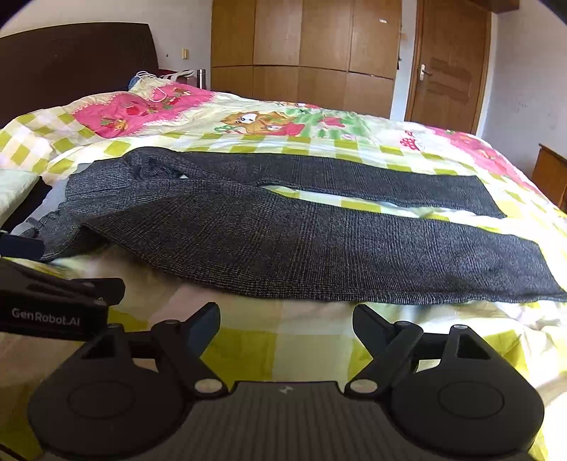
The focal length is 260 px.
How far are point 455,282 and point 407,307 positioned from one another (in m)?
0.08

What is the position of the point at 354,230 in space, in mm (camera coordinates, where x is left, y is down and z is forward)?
(-81, -19, 304)

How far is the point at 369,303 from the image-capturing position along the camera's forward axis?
20.9cm

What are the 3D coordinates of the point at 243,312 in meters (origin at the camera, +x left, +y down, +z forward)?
(0.031, 0.051, 0.197)

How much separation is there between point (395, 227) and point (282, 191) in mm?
154

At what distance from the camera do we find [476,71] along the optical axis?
183.7 centimetres

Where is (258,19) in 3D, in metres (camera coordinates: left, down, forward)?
(0.224, -1.946, 1.643)

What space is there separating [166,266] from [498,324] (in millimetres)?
307

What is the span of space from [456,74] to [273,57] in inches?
77.19

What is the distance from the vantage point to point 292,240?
0.28m

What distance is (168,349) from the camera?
70 millimetres

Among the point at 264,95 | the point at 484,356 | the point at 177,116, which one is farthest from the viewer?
the point at 264,95

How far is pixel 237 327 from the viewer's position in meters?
0.18

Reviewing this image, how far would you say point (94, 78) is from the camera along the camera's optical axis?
0.80 metres

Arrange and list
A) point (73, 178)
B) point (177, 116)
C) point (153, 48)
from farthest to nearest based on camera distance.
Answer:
1. point (153, 48)
2. point (177, 116)
3. point (73, 178)

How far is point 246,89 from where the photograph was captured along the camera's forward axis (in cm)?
207.1

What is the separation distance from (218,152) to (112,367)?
0.48 metres

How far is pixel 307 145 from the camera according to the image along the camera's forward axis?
1.807 ft

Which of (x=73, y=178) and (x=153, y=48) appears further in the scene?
(x=153, y=48)

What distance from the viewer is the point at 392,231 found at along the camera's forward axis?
30.5 centimetres

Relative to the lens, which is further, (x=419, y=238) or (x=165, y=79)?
(x=165, y=79)

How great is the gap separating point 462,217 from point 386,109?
2.11 metres

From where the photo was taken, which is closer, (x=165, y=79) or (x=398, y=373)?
(x=398, y=373)
